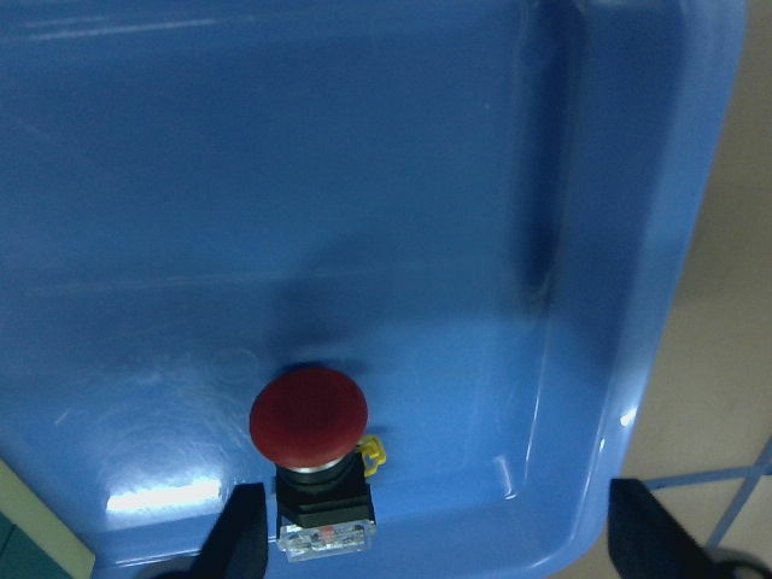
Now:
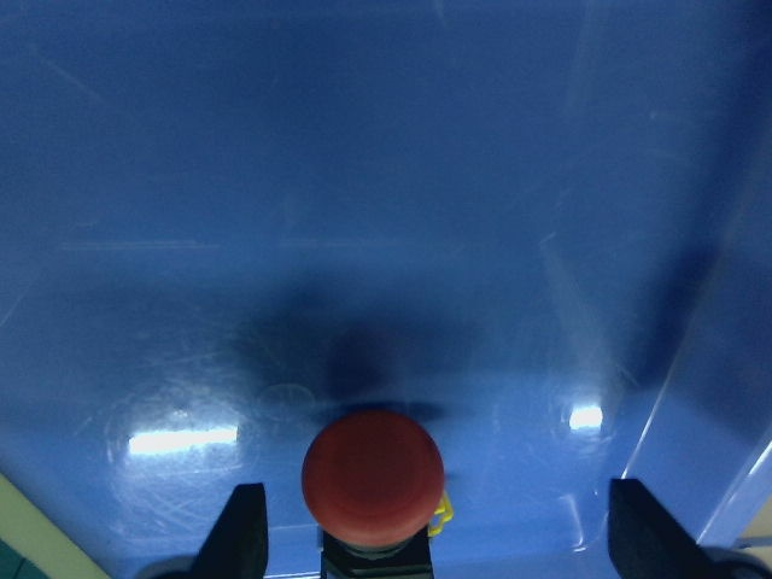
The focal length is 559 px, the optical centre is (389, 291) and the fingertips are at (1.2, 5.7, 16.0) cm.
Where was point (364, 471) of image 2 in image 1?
[301, 411]
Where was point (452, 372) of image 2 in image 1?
[370, 326]
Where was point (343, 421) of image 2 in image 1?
[284, 377]
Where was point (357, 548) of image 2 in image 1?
[299, 479]
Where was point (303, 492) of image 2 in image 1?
[251, 434]
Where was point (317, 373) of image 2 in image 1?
[258, 336]
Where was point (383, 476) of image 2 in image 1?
[316, 414]
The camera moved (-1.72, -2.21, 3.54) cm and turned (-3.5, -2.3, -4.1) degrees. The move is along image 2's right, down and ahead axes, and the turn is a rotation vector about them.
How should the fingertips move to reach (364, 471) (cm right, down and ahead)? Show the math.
In image 1: (301, 411)
Lens distortion: small
Without the rotation = (301, 411) rotated by (3.5, 2.3, 4.1) degrees = (318, 369)
Parallax in y = 369 − 471 = -102 px
Pixels from centre = 369 − 291 = 78 px
Depth = (focal length × move down − pixels from centre × move ahead) / parallax = (559 × (-2.21) − 78 × 3.54) / (-102) = (-1235.39 − 276.12) / (-102) = -1511.51 / (-102) = 14.8 cm
Right of the camera = (x − centre x) × depth / focal length = (364 − 389) × 14.8 / 559 = -0.7 cm
Down from the camera = (y − centre y) × depth / focal length = (471 − 291) × 14.8 / 559 = 4.8 cm
Offset = (right, down, depth) − fingertips = (-0.7, 4.8, 14.8) − (1.2, 5.7, 16.0) = (-1.9, -0.9, -1.2) cm
Between the fingers? maybe
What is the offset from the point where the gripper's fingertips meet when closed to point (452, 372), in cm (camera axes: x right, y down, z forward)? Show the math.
In image 1: (370, 326)
Lens distortion: small
Without the rotation = (370, 326) rotated by (3.5, 2.3, 4.1) degrees = (391, 291)
Parallax in y = 291 − 372 = -81 px
Pixels from centre = 291 − 291 = 0 px
Depth = (focal length × move down − pixels from centre × move ahead) / parallax = (559 × (-2.21) − 0 × 3.54) / (-81) = (-1235.39 − 0) / (-81) = -1235.39 / (-81) = 15.3 cm
Right of the camera = (x − centre x) × depth / focal length = (452 − 389) × 15.3 / 559 = 1.7 cm
Down from the camera = (y − centre y) × depth / focal length = (372 − 291) × 15.3 / 559 = 2.2 cm
Offset = (right, down, depth) − fingertips = (1.7, 2.2, 15.3) − (1.2, 5.7, 16.0) = (0.5, -3.5, -0.7) cm
Between the fingers? no
